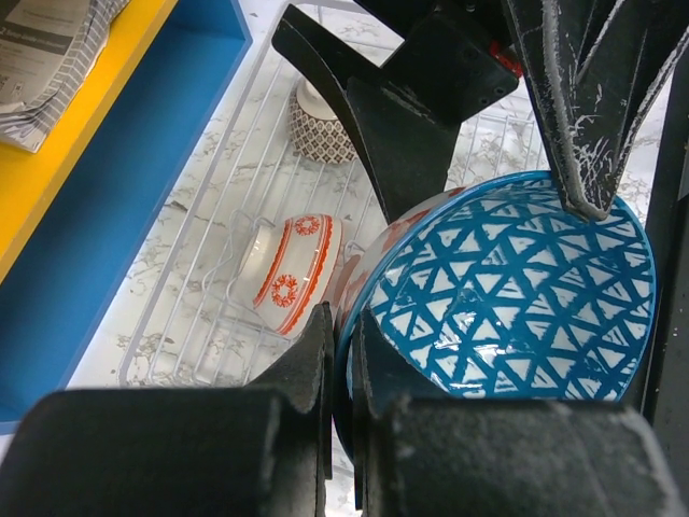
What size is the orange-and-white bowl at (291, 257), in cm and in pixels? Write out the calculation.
True size ≈ 9.4 cm
Opposite edges: (262, 318), (314, 214)
Size in the image = √((314 − 262)² + (318 − 214)²) = 116 px
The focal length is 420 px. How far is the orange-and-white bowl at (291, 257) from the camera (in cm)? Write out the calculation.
Depth = focal length × true size / size in the image = 420 × 9.4 / 116 = 34.0 cm
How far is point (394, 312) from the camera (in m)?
0.17
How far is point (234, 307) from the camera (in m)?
0.44
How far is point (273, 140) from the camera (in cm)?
50.0
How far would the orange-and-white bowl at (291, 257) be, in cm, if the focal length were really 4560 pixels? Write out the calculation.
Depth = focal length × true size / size in the image = 4560 × 9.4 / 116 = 369.5 cm
